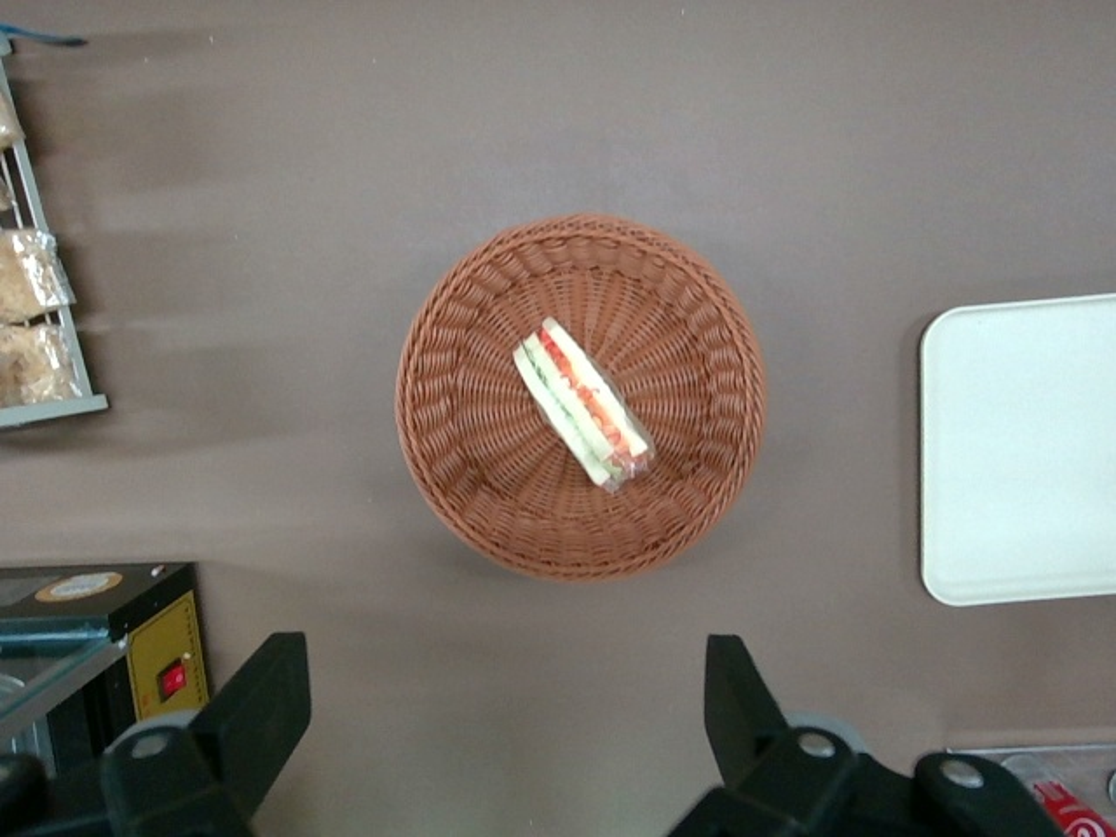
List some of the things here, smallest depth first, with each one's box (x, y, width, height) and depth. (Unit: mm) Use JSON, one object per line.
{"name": "wrapped sandwich", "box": [513, 317, 141, 175], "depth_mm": 501}
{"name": "plastic wrapped bread", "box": [0, 228, 73, 96], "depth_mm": 557}
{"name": "brown wicker basket", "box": [396, 214, 370, 367], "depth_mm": 566}
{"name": "plastic wrapped bread", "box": [0, 324, 82, 84], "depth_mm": 570}
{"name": "white plastic tray", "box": [922, 293, 194, 312], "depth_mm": 580}

